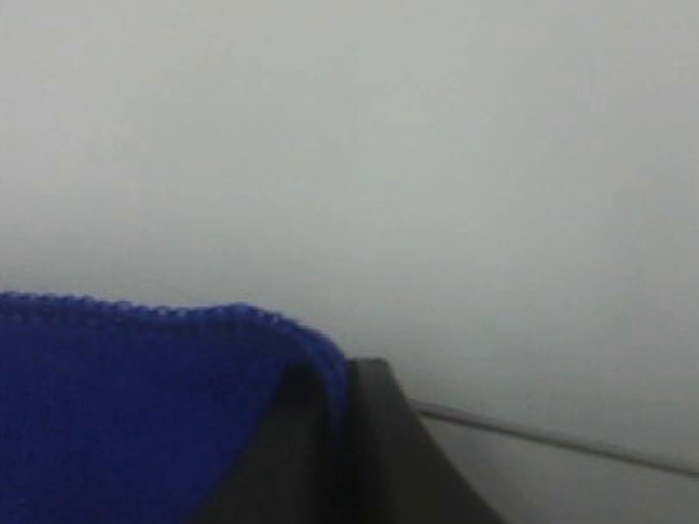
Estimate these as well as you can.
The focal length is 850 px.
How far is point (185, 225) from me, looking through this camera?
19.0 centimetres

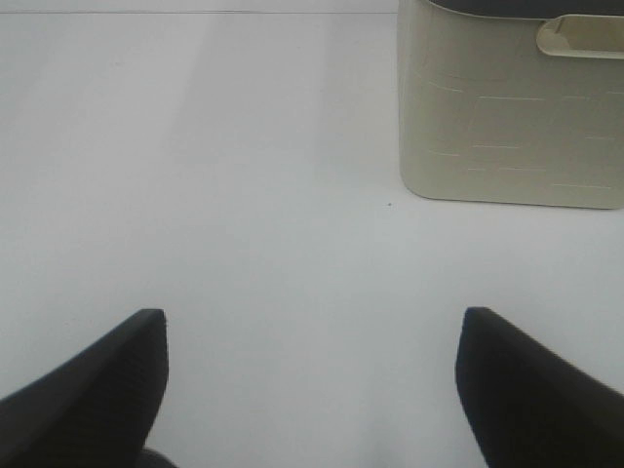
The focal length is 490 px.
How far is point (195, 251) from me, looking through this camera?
42.0 centimetres

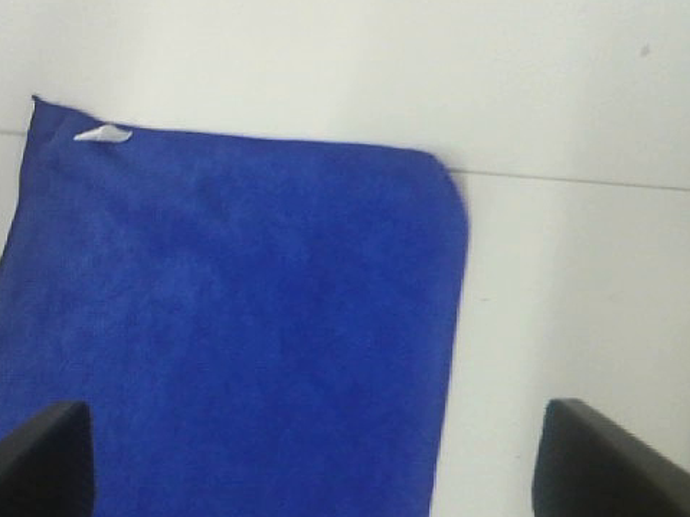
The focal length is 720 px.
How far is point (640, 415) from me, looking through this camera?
42.7 centimetres

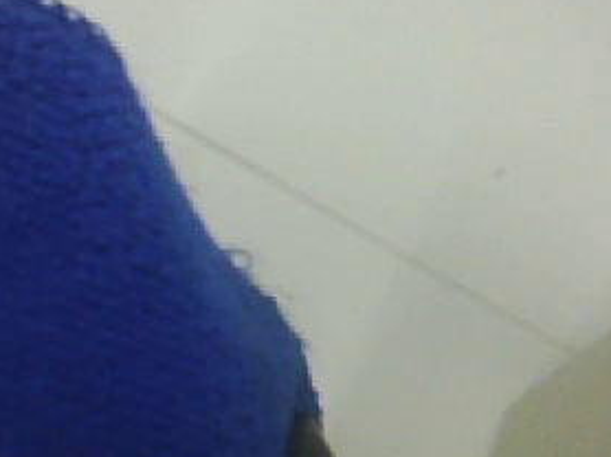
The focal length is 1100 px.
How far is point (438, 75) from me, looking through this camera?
72.9 centimetres

